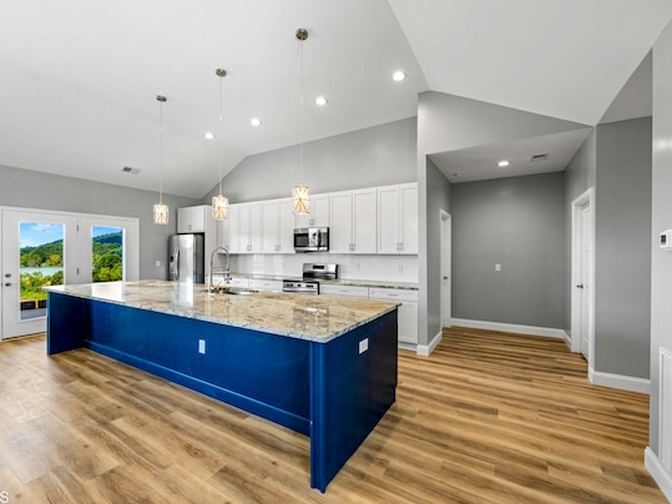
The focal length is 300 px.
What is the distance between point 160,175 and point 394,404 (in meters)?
5.92

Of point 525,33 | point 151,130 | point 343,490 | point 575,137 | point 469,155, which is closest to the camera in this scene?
point 343,490

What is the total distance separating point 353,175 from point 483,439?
4073 mm

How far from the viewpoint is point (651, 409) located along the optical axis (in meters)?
1.83

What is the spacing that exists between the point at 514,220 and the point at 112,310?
19.5ft

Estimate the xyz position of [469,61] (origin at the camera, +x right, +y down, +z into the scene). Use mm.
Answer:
(1293, -1835, 2898)

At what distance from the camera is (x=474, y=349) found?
13.3 feet

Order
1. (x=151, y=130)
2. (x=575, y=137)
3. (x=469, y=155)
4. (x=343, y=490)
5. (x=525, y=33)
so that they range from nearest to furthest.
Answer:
(x=343, y=490) < (x=525, y=33) < (x=575, y=137) < (x=469, y=155) < (x=151, y=130)

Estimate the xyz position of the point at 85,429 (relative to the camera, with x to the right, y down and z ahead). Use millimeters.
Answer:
(-1863, 1326, 2259)

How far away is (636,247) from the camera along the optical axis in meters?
2.80

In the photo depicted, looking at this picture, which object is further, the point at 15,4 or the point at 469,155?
the point at 469,155

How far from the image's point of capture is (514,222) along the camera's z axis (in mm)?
4909

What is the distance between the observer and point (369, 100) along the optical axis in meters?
4.21

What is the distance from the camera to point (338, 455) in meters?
1.81

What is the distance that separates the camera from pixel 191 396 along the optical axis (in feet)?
9.08

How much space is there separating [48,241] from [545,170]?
8095 millimetres

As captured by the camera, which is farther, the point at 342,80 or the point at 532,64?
the point at 342,80

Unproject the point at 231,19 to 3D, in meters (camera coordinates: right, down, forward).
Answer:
(-0.95, -2.12, 2.79)

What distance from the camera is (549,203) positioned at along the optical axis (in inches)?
184

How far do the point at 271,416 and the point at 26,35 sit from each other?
163 inches

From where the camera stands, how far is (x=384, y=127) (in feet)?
15.9

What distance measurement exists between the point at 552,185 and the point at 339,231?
3.41 m

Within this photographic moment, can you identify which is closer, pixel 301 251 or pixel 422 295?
pixel 422 295
